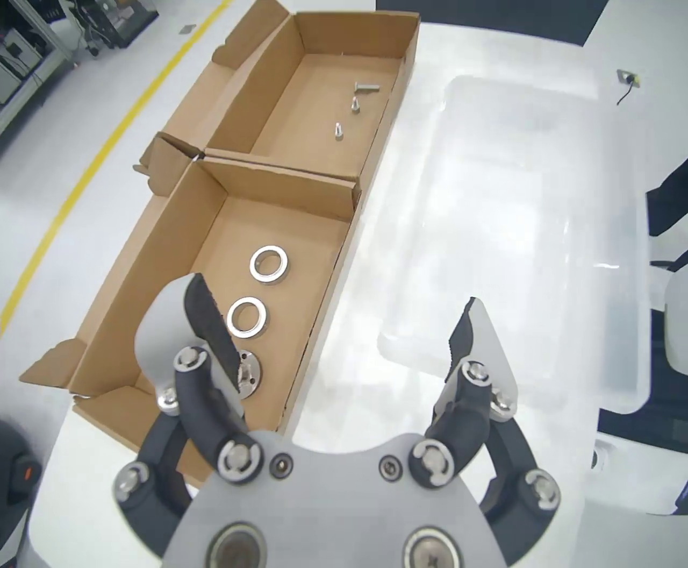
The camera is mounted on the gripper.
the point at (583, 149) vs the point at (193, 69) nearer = The point at (583, 149)
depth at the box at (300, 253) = 0.331 m
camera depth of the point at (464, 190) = 0.331 m
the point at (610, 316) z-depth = 0.261 m
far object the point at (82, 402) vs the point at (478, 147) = The point at (478, 147)
